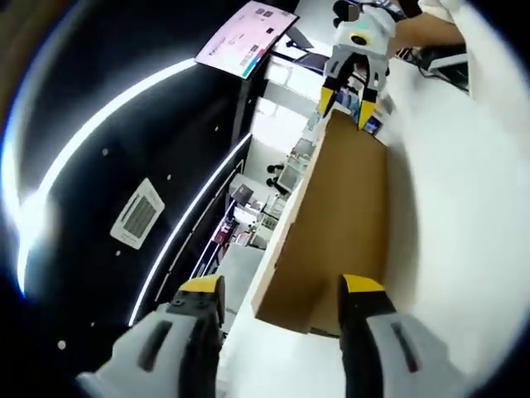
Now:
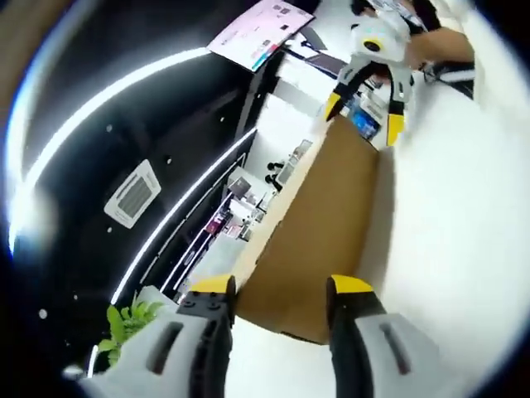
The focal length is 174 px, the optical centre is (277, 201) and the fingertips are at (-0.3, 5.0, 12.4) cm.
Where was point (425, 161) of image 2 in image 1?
[434, 154]
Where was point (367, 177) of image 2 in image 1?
[378, 172]
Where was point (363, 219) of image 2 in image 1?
[384, 215]
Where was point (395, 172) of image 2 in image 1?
[408, 166]
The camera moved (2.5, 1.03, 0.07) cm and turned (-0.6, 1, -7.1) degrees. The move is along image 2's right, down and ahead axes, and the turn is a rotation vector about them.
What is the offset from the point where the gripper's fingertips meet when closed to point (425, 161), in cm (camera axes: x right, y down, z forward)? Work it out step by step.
In image 1: (434, 154)
Lens distortion: too large to triangulate
Estimated depth ≈ 13.4 cm
Right of the camera ≈ 15.9 cm
Down from the camera ≈ -4.3 cm
From the fingertips = (right, down, depth) - fingertips = (15.9, -4.3, 13.4) - (-0.3, 5.0, 12.4) = (16.2, -9.3, 1.0) cm
Would the fingertips close on that exact spot? no
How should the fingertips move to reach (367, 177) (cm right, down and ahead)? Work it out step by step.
In image 1: (378, 172)
Lens distortion: too large to triangulate
Estimated depth ≈ 21.2 cm
Right of the camera ≈ 12.1 cm
Down from the camera ≈ -3.3 cm
From the fingertips = (right, down, depth) - fingertips = (12.1, -3.3, 21.2) - (-0.3, 5.0, 12.4) = (12.4, -8.3, 8.8) cm
Would the fingertips close on that exact spot? no
